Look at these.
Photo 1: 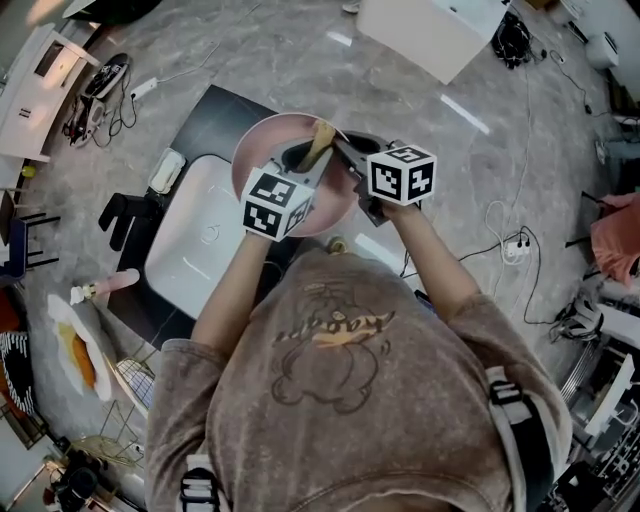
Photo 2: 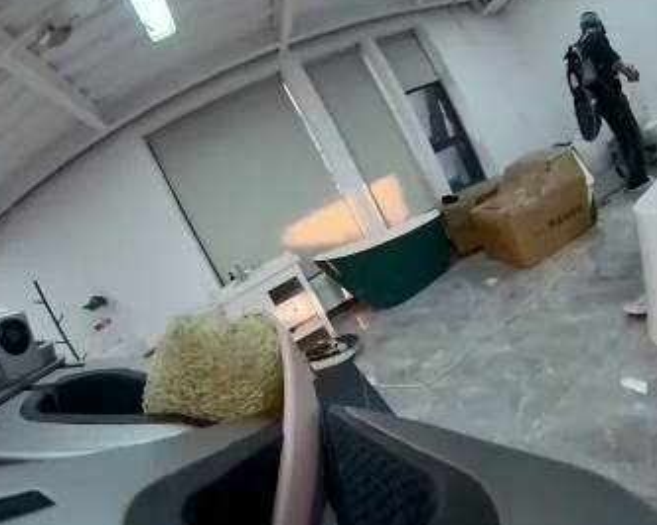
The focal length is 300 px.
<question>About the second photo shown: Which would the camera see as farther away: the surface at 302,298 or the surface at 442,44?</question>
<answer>the surface at 442,44</answer>
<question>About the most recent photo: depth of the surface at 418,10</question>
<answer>10.2 feet</answer>
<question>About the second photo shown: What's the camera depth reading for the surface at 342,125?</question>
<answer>10.4 feet</answer>
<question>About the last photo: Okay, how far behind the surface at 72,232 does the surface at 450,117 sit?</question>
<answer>3.5 feet</answer>
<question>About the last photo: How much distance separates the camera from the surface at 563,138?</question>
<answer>11.3 feet</answer>
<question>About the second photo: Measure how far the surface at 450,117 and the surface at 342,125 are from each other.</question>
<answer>5.2 feet</answer>
